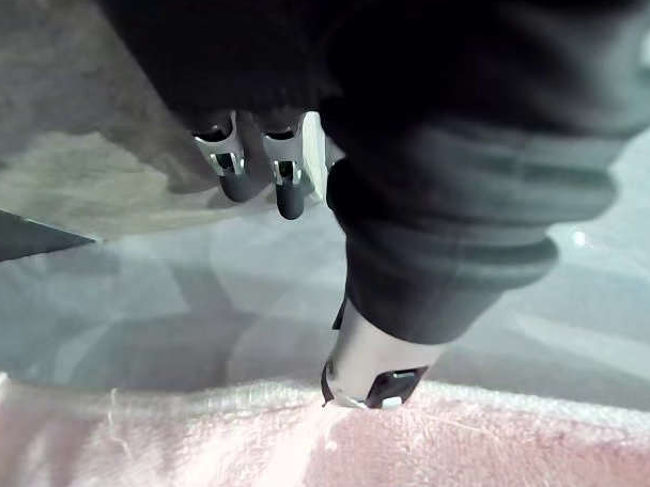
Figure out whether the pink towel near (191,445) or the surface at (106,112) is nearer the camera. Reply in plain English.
For the surface at (106,112) versus the pink towel near (191,445), closer to the camera is the surface at (106,112).
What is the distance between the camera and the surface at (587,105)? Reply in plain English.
The distance between the lens and the surface at (587,105) is 1.7 inches.
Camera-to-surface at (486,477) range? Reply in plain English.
Along the camera's viewing axis, the surface at (486,477) is 5.3 inches out.
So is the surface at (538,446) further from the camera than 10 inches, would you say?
no
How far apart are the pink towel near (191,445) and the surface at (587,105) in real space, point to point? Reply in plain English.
The surface at (587,105) lies at a distance from the pink towel near (191,445) of about 7.1 inches.
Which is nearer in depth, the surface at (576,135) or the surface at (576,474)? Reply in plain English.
Looking at the surface at (576,135) and the surface at (576,474), the camera sits closer to the surface at (576,135).
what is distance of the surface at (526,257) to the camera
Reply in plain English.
In this image, the depth of the surface at (526,257) is roughly 2.4 inches.
